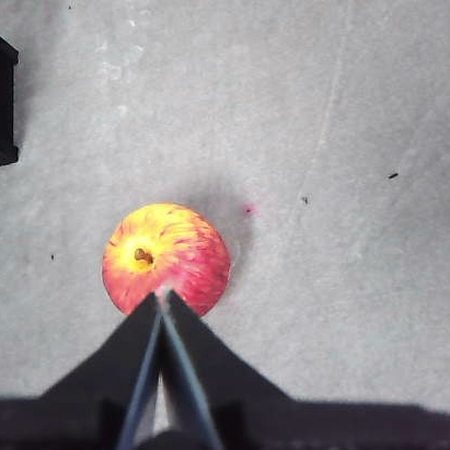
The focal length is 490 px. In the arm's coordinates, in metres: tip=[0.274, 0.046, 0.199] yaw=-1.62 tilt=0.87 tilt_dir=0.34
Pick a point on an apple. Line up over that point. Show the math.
Apple: pixel (163, 247)
Where the gripper would land: (293, 373)
Error right in the image ~ -0.054 m
Error up in the image ~ 0.062 m
Image right, in the arm's axes = (cos(yaw), sin(yaw)) = (cos(-1.62), sin(-1.62)) = (-0.049, -0.999)
Image up, in the arm's axes = (-sin(yaw), cos(yaw)) = (0.999, -0.049)
Move = error right * image right + error up * image up = -0.054 * (-0.049, -0.999) + 0.062 * (0.999, -0.049) = (0.065, 0.051) m
Target = tip + move = (0.274, 0.046) + (0.065, 0.051) = (0.339, 0.097) m
Distance to move = sqrt(0.065**2 + 0.051**2) = 0.083 m
Lined up to begin with (within 0.02 m)? 0.083 >= 0.02, so no
